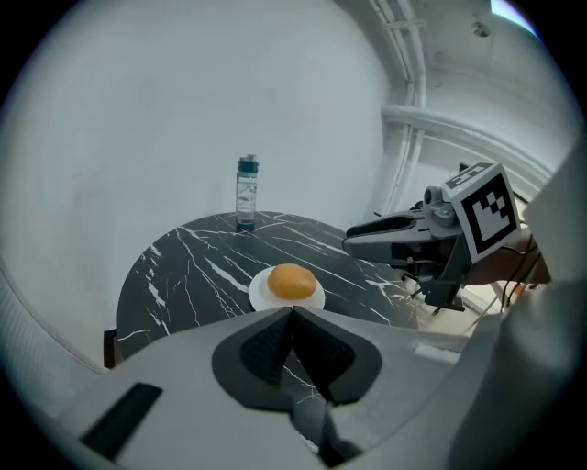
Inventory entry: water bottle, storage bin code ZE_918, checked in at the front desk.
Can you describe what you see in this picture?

A round black table with white veining holds a clear bottle and a rounded orange-brown item on a white plate, with a gripper bearing a black-and-white marker off to the right and a pale wall behind.

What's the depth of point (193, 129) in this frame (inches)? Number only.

16.7

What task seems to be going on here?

Probably handling items on a table with grippers.

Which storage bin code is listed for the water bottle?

The storage bin code listed for the water bottle is ZE_918.

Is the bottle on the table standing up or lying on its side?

The bottle is standing upright.

